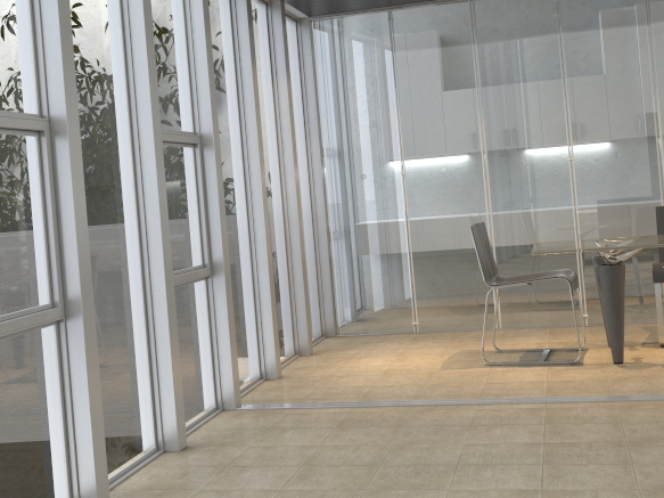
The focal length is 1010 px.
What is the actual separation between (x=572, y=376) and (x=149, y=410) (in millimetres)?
2628

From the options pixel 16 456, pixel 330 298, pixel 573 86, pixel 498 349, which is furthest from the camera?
pixel 330 298

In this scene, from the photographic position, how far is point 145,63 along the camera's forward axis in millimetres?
4912

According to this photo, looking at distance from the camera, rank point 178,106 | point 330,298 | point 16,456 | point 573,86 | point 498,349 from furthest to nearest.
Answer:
point 330,298, point 573,86, point 498,349, point 178,106, point 16,456

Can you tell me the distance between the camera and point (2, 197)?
12.3ft

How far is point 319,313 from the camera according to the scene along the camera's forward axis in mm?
8560

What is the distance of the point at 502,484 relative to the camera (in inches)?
162

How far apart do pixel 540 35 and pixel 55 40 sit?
195 inches

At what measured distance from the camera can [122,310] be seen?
4729mm

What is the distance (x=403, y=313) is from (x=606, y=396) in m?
3.01

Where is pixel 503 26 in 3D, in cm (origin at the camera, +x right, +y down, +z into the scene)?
(138, -179, 812)

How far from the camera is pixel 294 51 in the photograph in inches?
328

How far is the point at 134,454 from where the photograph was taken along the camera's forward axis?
15.7ft

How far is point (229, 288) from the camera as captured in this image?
5934mm

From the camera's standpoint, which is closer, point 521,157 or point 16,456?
point 16,456

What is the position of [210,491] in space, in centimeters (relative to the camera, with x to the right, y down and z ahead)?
(-52, 102, 430)

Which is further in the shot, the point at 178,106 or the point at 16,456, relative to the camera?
the point at 178,106

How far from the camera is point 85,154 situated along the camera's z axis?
4445mm

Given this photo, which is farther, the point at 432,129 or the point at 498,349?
the point at 432,129

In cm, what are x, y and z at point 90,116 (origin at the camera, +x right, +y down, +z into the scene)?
(-110, -60, 451)

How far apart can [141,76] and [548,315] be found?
4441 millimetres

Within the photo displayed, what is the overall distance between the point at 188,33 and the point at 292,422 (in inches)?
90.2

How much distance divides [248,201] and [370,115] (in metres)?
2.02
